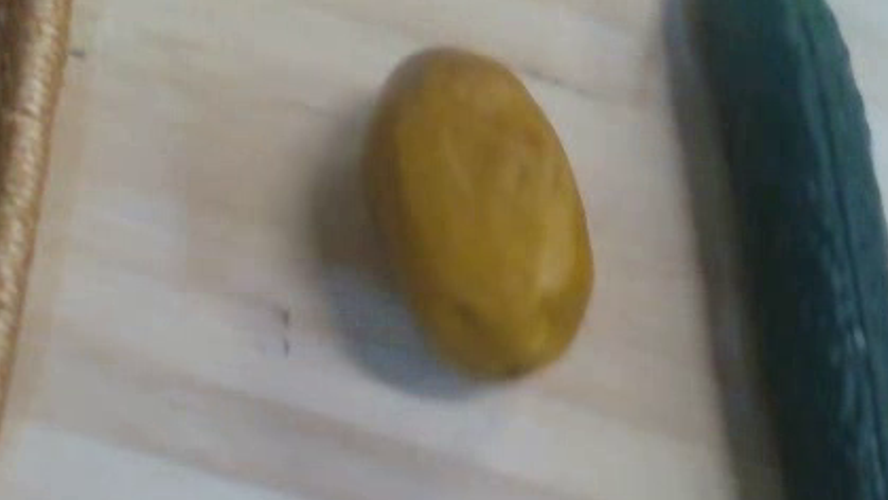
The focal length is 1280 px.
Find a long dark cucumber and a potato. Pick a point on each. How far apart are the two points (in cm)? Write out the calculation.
Long dark cucumber: at (819, 350), depth ≈ 34.9 cm
Potato: at (480, 212), depth ≈ 32.2 cm
Gap in the image plane ≈ 10.0 cm
Depth gap = 34.9 - 32.2 = 2.7 cm
Straight-line distance = √(gap in the image plane² + depth gap²) = √(10.0² + 2.7²) = 10.4 cm
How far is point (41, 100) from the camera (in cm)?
29.1
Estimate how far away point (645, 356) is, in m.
0.378
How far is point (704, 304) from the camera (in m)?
0.385
